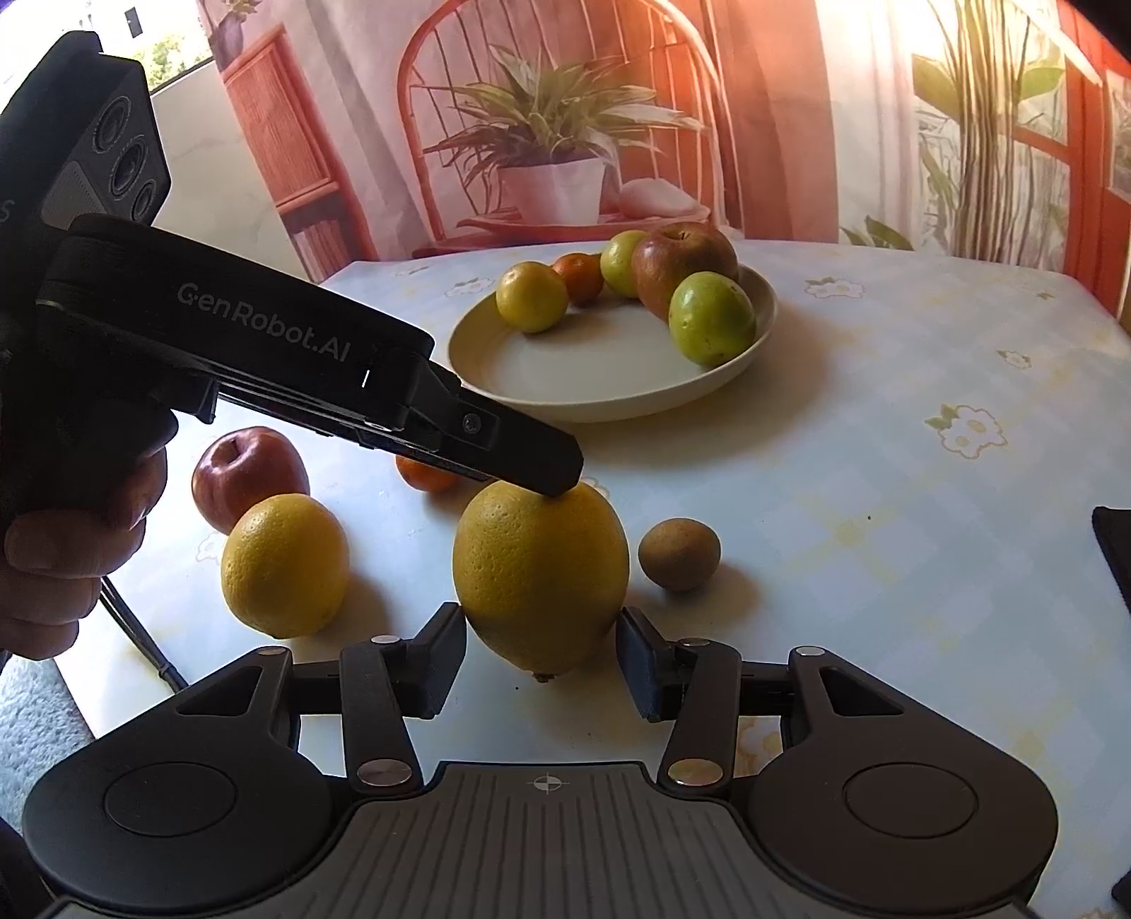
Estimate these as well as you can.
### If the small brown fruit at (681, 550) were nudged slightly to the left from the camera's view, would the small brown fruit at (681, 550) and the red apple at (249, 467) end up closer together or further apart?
Closer together.

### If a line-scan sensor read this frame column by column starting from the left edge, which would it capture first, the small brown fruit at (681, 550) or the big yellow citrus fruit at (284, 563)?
The big yellow citrus fruit.

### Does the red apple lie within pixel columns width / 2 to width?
No.

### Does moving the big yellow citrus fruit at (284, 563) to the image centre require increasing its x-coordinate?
Yes.

